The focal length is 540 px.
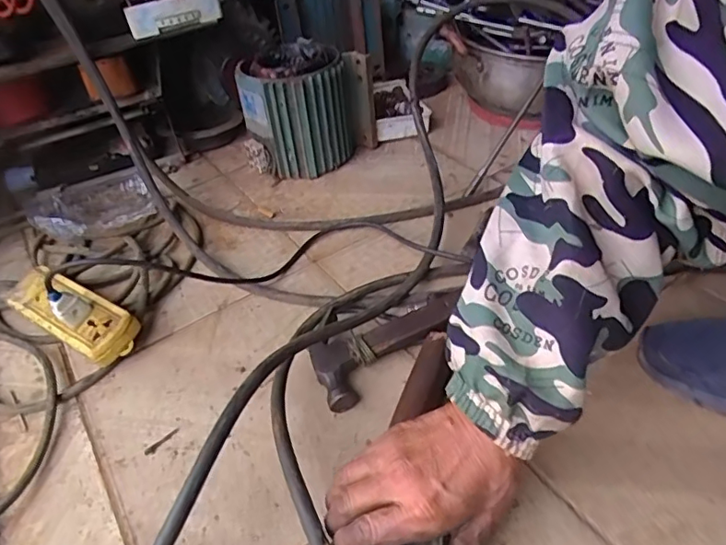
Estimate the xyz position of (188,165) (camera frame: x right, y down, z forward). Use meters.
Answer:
(-0.311, -0.191, 0.968)

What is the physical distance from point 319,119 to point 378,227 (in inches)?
8.33

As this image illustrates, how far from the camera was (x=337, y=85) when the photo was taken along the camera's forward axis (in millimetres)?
807

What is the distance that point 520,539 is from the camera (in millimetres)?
411

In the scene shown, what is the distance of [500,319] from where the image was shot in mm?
358

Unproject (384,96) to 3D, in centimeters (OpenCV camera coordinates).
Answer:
(3.9, -32.0, 98.8)

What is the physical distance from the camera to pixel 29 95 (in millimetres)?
857

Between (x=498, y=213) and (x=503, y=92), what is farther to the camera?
(x=503, y=92)

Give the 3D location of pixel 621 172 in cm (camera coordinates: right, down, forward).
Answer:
(15.5, -6.0, 32.7)

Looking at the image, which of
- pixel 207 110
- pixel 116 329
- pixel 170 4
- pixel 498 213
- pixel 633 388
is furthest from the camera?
pixel 207 110

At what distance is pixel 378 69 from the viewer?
1085 mm

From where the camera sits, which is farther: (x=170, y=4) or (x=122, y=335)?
(x=170, y=4)

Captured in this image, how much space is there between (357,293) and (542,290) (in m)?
0.287

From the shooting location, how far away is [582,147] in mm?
335

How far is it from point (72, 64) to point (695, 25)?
0.850 metres

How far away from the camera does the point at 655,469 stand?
0.449 metres

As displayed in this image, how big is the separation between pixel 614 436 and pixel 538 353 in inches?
7.88

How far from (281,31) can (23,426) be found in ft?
2.699

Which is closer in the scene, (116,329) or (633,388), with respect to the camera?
(633,388)

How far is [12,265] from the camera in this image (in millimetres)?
809

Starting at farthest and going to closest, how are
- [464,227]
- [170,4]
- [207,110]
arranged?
1. [207,110]
2. [170,4]
3. [464,227]

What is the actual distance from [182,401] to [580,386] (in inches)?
15.01

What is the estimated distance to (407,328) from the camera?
545mm
